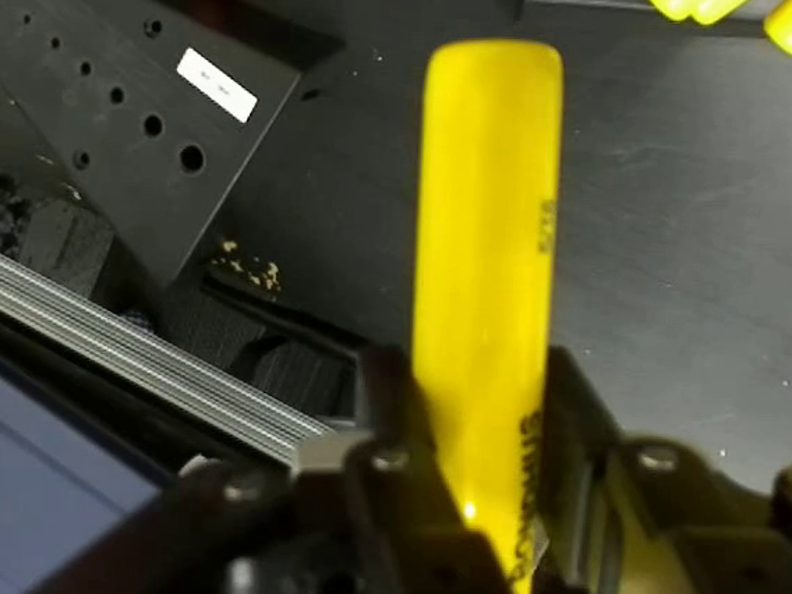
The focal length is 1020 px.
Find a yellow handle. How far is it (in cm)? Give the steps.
Pixel: (494, 92)
Opposite edges: (413, 317), (547, 325)
Apparent size = √((547 − 413)² + (325 − 317)²) = 134 px
Real size ≈ 1.9 cm
Depth = focal length × real size ÷ apparent size = 1020 × 1.9 ÷ 134 = 14.5 cm
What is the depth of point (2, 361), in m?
0.454
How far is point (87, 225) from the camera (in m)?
0.543
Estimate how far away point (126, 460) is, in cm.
43.9
